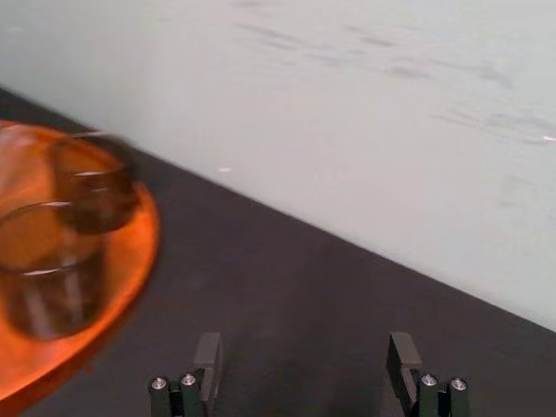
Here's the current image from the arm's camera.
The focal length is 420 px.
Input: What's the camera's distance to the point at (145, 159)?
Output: 483mm or so.
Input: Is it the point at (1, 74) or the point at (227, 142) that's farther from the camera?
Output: The point at (1, 74) sits farther back.
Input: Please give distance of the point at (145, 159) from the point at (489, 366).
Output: Straight line: 402mm.
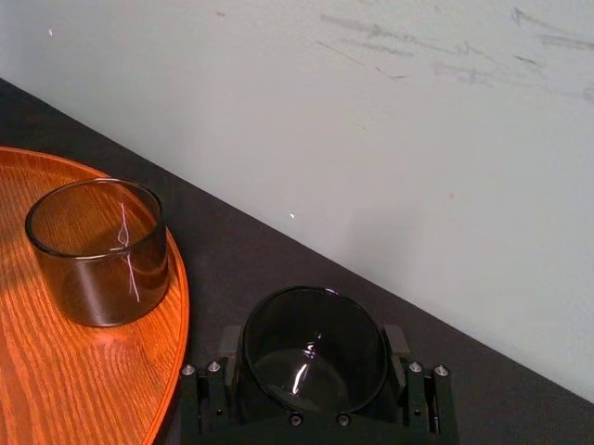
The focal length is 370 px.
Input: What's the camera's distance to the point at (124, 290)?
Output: 207mm or so.
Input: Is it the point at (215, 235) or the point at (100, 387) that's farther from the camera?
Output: The point at (215, 235) sits farther back.
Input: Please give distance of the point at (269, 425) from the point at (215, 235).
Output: Straight line: 201mm.
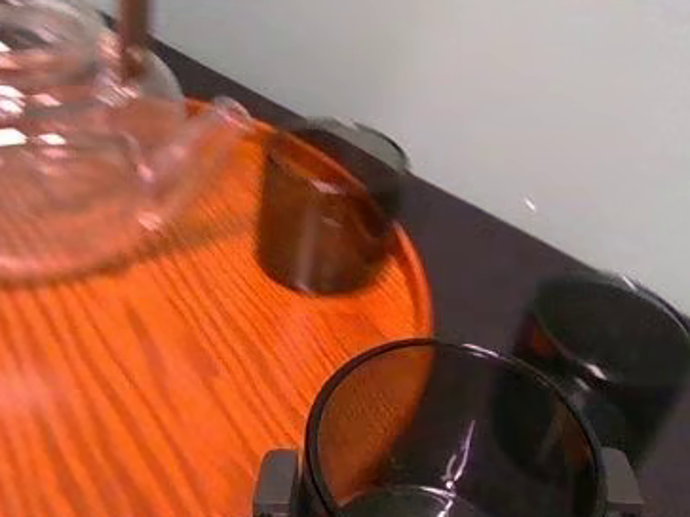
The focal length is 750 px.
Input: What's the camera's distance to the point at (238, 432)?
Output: 282mm or so.
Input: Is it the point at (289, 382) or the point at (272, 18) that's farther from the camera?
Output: The point at (272, 18) sits farther back.
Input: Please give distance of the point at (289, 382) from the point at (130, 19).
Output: Straight line: 154mm.
